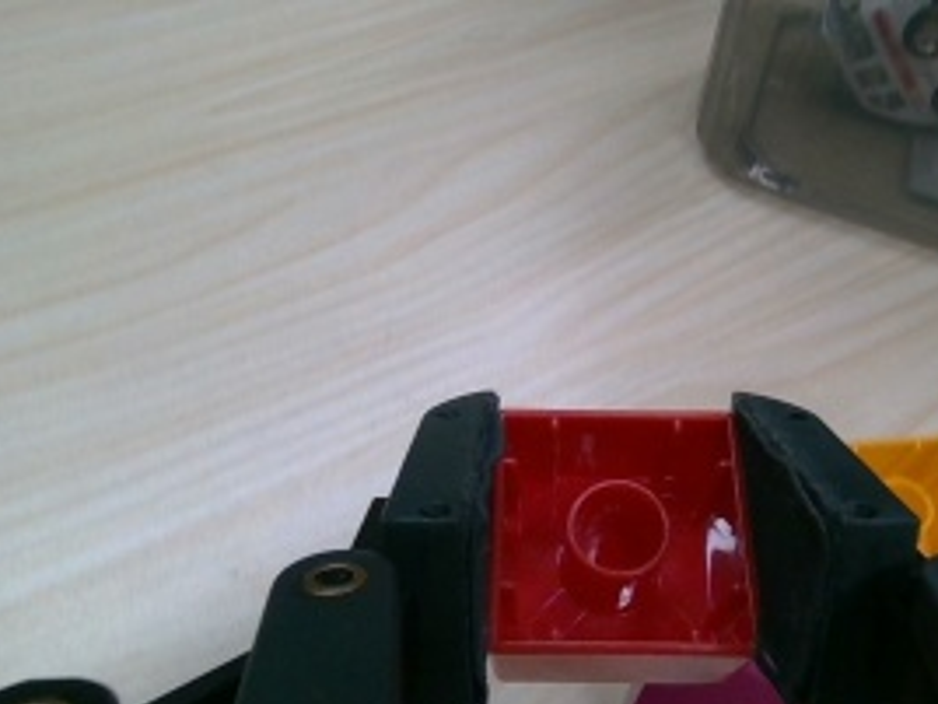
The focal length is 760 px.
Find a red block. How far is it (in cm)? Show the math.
Pixel: (614, 534)
Endpoints: (621, 411), (621, 681)
Apparent size = 681 − 411 = 270 px
Actual size ≈ 3.6 cm
Distance = focal length × actual size / apparent size = 760 × 3.6 / 270 = 10.1 cm
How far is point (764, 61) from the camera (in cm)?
28.3
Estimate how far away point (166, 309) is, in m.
0.200
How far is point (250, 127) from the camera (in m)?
0.239
